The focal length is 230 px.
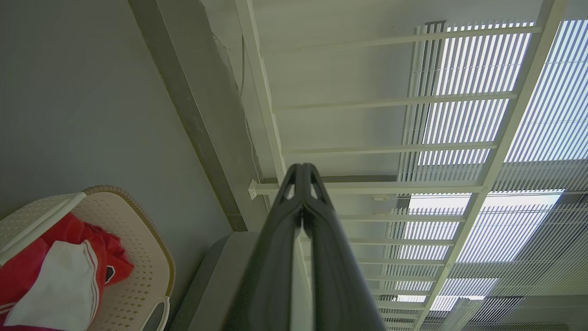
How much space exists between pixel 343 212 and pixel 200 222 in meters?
0.75

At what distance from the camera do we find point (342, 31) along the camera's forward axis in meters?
0.81

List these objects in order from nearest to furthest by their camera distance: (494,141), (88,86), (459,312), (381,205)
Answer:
(88,86), (494,141), (381,205), (459,312)

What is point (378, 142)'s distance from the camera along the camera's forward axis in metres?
1.07

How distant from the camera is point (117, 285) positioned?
433 millimetres

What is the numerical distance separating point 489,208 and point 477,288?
30.49 inches

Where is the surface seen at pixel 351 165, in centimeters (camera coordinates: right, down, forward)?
(29.8, 3.8, 113.8)

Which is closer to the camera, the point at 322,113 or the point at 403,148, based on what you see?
the point at 403,148

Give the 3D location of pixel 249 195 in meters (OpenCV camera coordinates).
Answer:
(-0.200, 0.171, 1.023)

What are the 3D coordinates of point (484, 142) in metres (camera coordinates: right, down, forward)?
(0.693, -0.054, 0.785)

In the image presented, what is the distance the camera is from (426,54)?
2.448 feet

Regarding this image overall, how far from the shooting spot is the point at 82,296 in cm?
32.9

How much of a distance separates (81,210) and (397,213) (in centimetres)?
115.7

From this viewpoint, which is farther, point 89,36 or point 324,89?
point 324,89

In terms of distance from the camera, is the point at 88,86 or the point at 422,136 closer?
the point at 88,86

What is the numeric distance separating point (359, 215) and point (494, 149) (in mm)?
600

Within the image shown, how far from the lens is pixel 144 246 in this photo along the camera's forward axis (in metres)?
0.43

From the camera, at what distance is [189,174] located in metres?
0.72

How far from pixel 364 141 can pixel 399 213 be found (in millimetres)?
394

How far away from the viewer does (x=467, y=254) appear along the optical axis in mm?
1275

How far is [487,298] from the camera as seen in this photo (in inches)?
58.66

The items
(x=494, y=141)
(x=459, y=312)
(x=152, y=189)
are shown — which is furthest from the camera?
(x=459, y=312)

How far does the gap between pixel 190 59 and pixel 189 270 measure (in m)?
0.65
